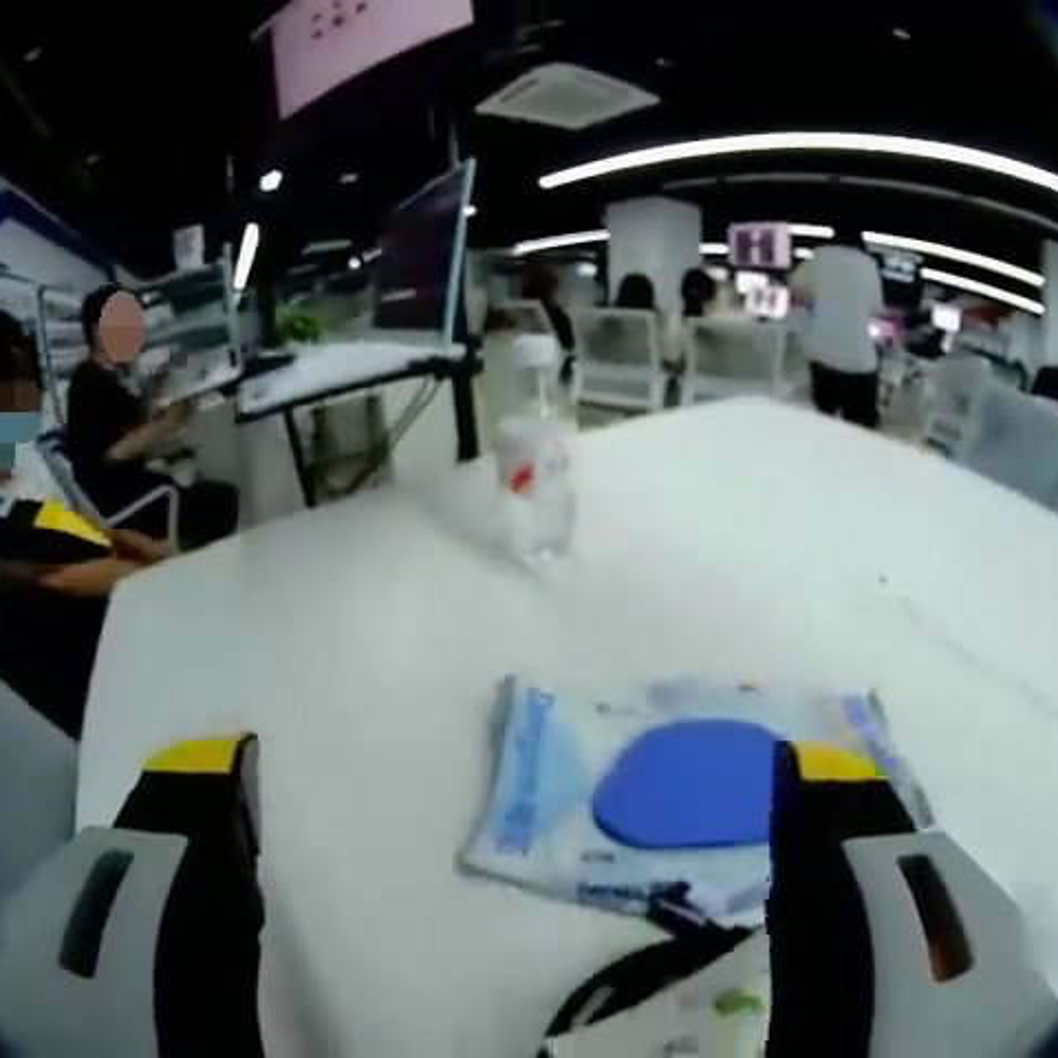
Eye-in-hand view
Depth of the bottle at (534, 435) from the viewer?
12.9 in
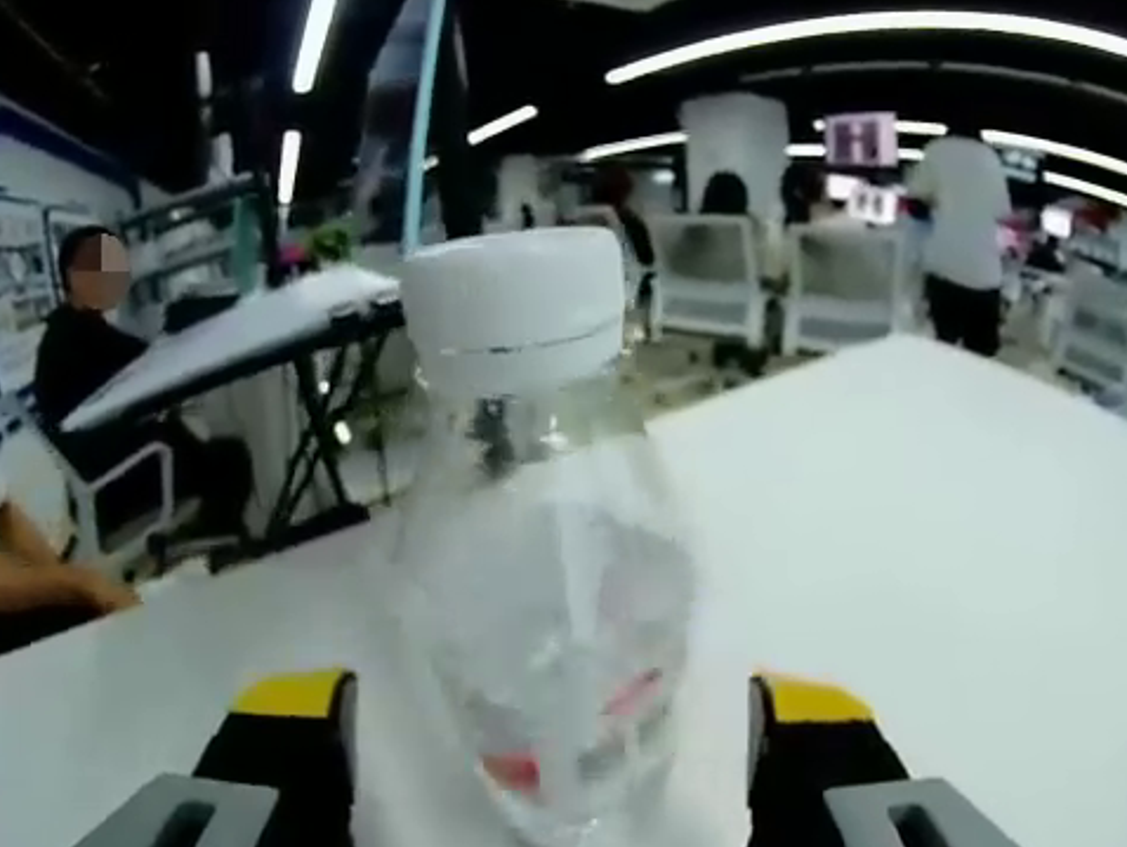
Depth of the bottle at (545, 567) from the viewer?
3.0 in
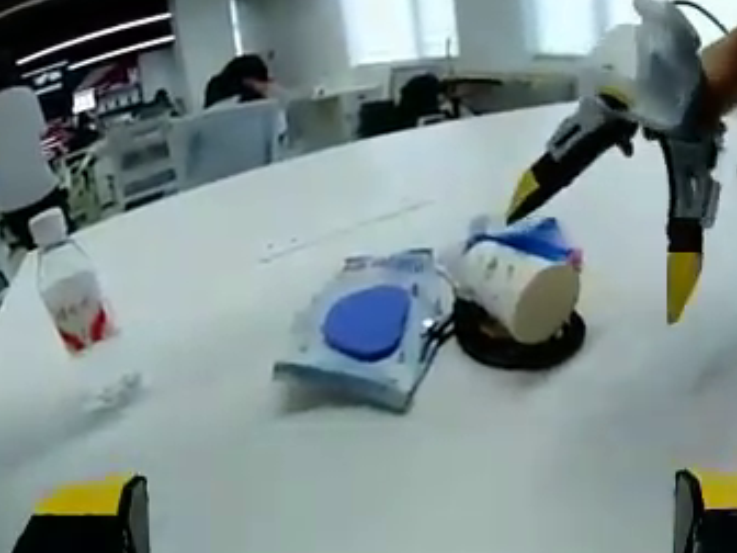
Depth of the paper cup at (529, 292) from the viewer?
12.8 in
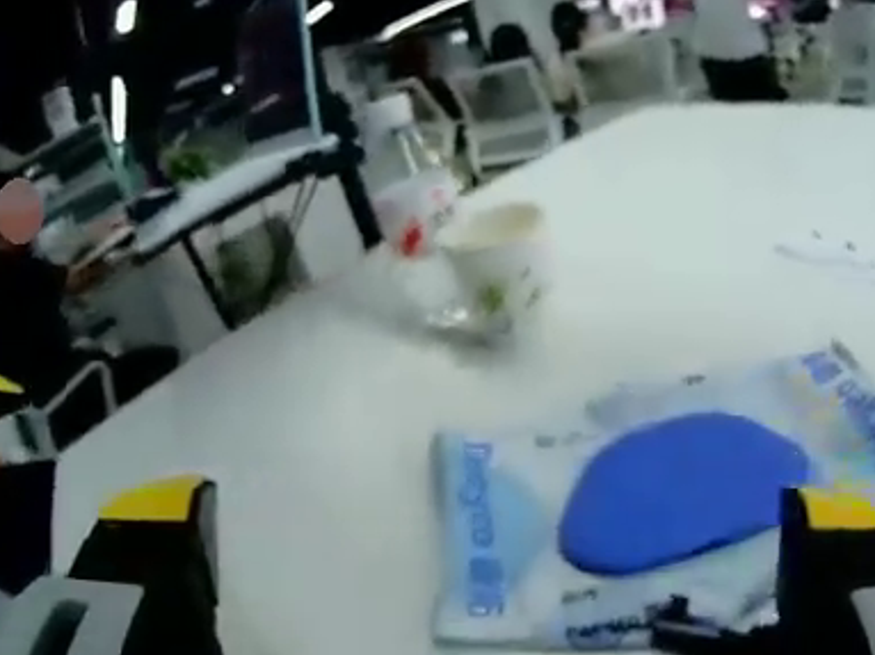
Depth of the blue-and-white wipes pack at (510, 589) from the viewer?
6.4 in
